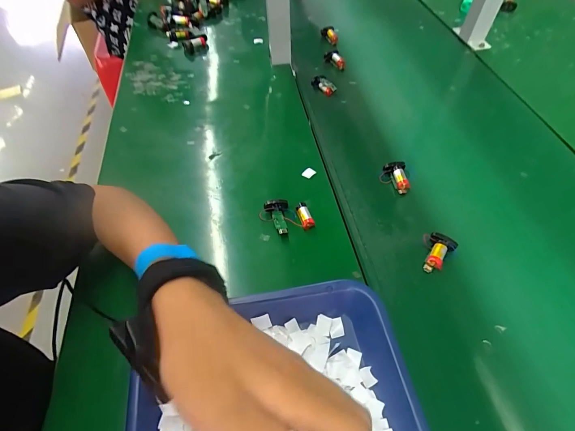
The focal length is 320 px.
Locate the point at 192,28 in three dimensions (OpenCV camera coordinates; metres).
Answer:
(-0.206, -0.407, 0.686)

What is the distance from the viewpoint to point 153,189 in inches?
18.44

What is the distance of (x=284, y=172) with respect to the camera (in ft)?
1.63

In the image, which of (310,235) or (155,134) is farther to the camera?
(155,134)

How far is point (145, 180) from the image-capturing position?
0.47 metres

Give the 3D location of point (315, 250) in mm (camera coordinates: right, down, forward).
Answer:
(36, 44, 404)

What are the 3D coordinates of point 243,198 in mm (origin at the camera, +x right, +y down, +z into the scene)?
(-64, -25, 455)

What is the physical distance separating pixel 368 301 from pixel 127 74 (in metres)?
0.61

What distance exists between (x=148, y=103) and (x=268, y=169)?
27.0 centimetres

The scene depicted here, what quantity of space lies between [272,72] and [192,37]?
20.6 cm

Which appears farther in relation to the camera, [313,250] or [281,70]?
[281,70]

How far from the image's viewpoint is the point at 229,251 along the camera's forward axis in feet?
1.34

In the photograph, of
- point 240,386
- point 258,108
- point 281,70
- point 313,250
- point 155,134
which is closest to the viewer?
point 240,386

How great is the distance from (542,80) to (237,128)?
23.70 inches

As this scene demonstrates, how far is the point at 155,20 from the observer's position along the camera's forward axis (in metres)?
0.72

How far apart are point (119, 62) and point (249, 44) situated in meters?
0.67

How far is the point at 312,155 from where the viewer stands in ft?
1.65

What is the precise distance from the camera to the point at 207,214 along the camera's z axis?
1.429 ft

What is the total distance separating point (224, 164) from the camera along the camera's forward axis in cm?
49.4

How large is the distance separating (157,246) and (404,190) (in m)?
0.36

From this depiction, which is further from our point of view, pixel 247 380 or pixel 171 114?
pixel 171 114

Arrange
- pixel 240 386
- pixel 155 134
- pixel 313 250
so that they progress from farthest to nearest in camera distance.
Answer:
pixel 155 134 > pixel 313 250 > pixel 240 386

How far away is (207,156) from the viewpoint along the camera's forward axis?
50.0cm
